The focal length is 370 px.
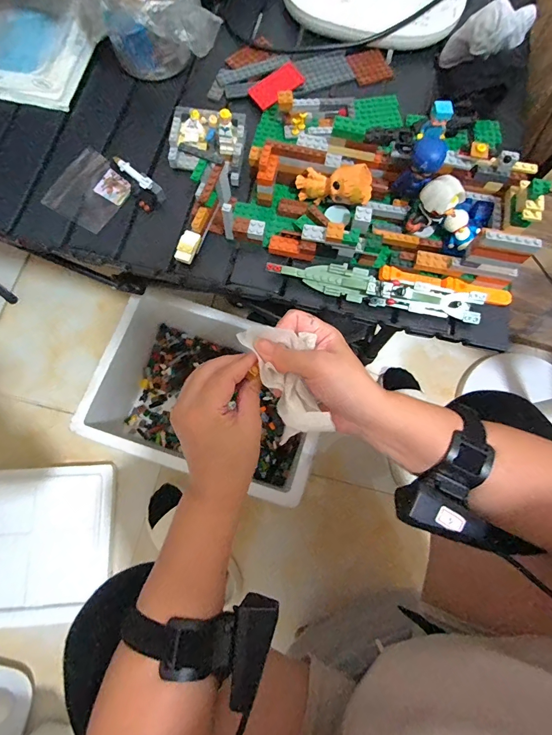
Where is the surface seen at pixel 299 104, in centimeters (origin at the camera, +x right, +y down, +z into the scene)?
(2.7, -29.8, 41.8)

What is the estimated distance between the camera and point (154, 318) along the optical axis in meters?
0.81

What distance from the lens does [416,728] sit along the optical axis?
0.25m

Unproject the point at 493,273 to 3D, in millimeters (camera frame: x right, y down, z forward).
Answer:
(214, -93, 363)

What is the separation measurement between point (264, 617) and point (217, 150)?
466mm

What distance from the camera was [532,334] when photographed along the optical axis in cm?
81.1

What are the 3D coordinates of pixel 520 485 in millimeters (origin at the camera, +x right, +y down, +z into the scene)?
(196, 95, 295)

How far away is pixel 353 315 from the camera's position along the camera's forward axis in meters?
0.39

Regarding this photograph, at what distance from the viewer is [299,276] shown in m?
0.38

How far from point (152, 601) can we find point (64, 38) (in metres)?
0.63

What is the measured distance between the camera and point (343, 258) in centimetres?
39.5

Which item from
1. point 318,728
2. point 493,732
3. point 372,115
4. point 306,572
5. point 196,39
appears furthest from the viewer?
point 306,572

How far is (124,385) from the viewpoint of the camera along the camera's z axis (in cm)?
75.6

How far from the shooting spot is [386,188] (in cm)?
39.4

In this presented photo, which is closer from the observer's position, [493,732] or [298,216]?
[493,732]

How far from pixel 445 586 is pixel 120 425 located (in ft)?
2.14

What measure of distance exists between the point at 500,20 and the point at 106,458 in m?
0.92

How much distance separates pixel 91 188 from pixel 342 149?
27.6 cm

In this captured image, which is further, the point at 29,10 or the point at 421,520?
the point at 29,10

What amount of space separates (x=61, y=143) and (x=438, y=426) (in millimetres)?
506

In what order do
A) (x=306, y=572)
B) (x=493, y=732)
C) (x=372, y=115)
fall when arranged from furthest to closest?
(x=306, y=572) > (x=372, y=115) > (x=493, y=732)

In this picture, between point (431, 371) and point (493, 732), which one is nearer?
point (493, 732)

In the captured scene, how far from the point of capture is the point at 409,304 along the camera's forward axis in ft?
1.24
